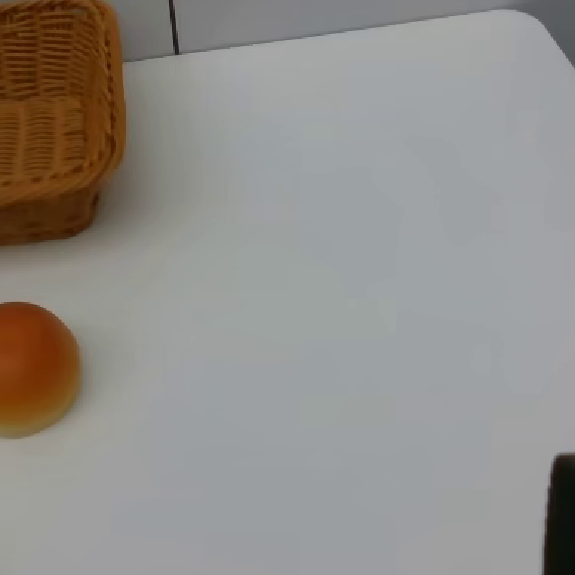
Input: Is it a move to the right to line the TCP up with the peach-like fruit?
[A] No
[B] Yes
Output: [A]
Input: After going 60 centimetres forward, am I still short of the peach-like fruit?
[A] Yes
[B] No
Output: [B]
